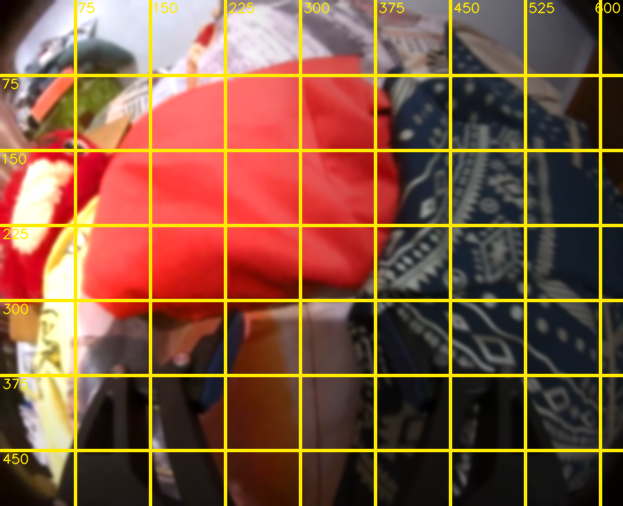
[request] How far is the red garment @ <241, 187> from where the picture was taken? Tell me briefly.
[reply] 4.9 in, roughly.
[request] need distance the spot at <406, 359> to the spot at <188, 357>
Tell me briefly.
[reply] Approximately 3.1 in.
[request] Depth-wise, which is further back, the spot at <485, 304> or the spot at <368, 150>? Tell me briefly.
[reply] The spot at <368, 150> is more distant.
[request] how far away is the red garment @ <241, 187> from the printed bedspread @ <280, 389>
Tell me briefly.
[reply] My estimate is 4.6 in.
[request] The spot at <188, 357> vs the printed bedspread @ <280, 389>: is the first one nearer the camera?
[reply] yes
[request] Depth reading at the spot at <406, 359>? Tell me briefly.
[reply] Somewhere near 2.9 in.
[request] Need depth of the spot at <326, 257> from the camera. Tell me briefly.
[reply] 4.6 in from the camera.
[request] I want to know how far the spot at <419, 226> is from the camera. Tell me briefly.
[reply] 4.3 in from the camera.
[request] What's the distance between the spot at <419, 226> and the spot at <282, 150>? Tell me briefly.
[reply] About 3.5 in apart.
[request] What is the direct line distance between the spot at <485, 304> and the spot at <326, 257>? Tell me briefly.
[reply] It's about 3.4 in.
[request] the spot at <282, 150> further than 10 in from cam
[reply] no
